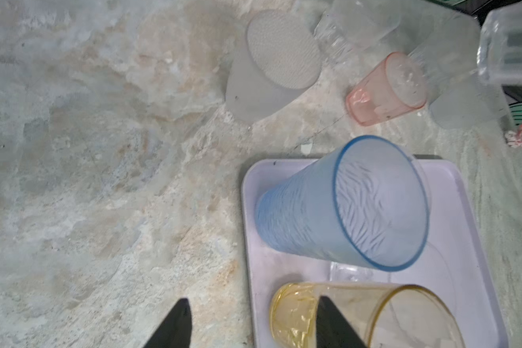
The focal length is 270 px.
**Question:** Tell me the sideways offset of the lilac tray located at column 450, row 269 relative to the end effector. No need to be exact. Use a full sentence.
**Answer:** The left/right gap between the gripper fingers and the lilac tray located at column 450, row 269 measures 29 cm to the right.

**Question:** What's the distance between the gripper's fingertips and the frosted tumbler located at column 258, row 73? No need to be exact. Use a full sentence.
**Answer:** The frosted tumbler located at column 258, row 73 sits 17 cm from the gripper's fingertips.

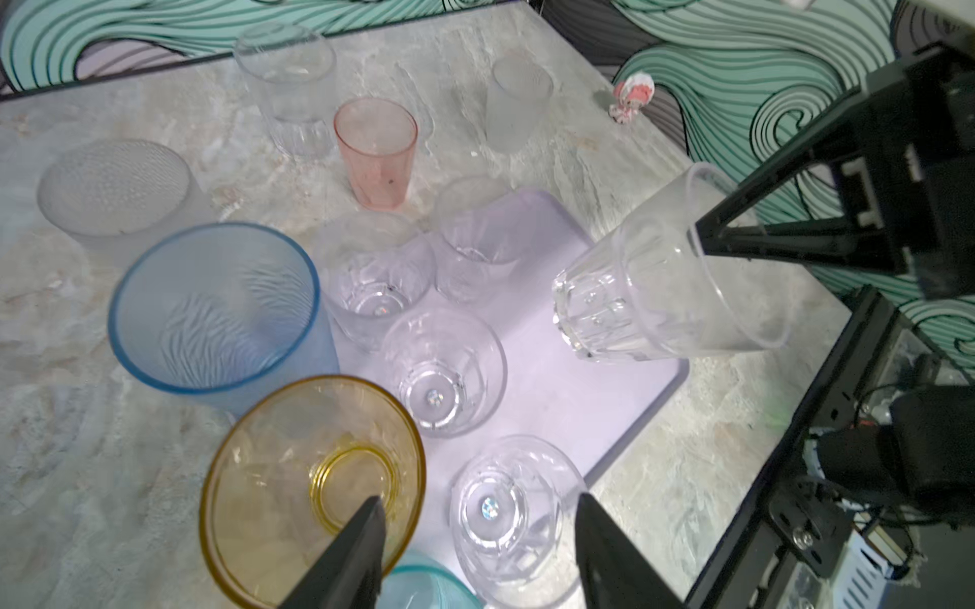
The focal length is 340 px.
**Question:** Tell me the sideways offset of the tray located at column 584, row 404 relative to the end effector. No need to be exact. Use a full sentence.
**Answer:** The left/right gap between the gripper fingers and the tray located at column 584, row 404 measures 10 cm to the right.

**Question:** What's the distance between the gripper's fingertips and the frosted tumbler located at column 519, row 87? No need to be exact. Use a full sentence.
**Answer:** The frosted tumbler located at column 519, row 87 sits 42 cm from the gripper's fingertips.

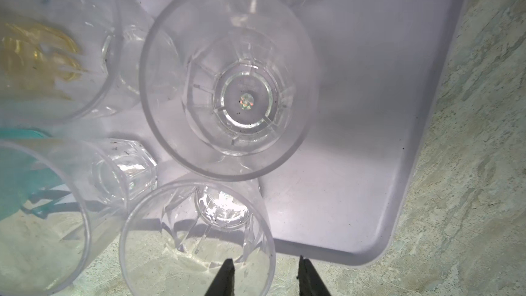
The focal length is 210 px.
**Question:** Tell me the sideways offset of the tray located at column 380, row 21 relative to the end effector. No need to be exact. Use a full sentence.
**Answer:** The left/right gap between the gripper fingers and the tray located at column 380, row 21 measures 10 cm to the right.

